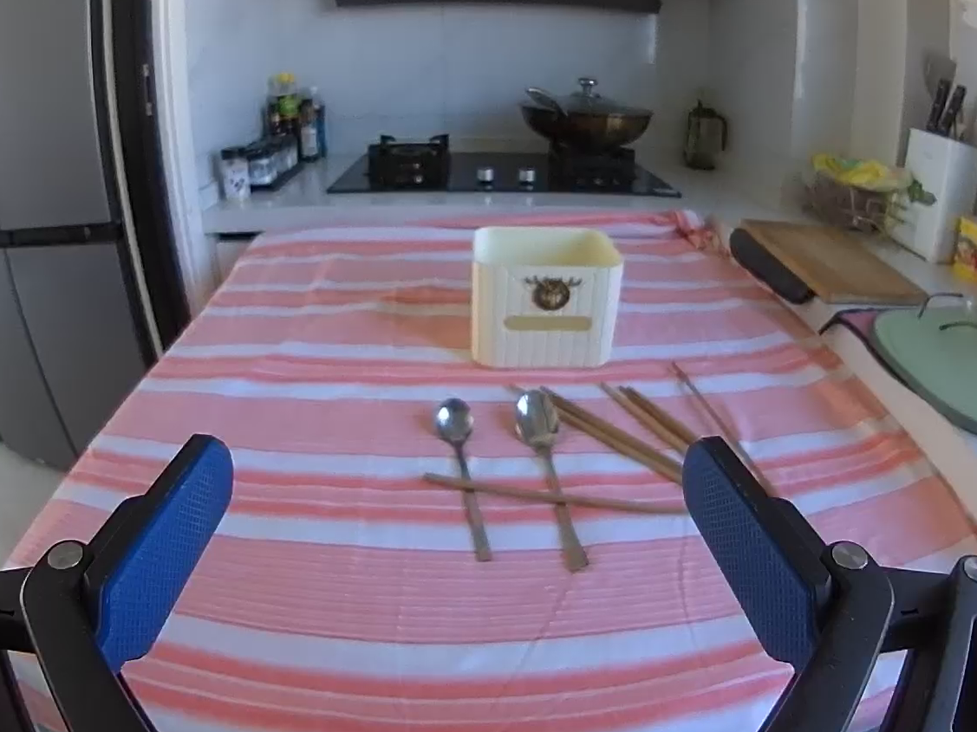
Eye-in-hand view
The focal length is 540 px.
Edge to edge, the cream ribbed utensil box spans 157 millimetres.
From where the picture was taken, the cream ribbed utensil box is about 552 millimetres away.
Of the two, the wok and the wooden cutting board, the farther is the wok.
